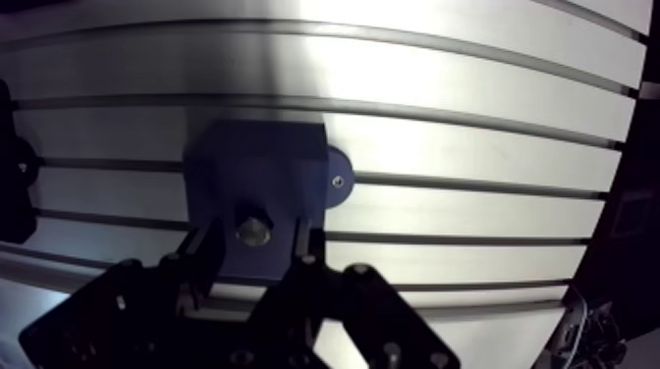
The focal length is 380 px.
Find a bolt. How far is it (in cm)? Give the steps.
Pixel: (252, 234)
Opposite edges: (240, 224), (268, 241)
Size in the image = sqrt((268 - 240)**2 + (241 - 224)**2) = 33 px
True size ~ 1.7 cm
Depth = focal length * true size / size in the image = 380 * 1.7 / 33 = 19.6 cm
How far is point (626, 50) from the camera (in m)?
0.219
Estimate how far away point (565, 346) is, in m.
0.342
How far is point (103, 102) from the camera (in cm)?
23.5
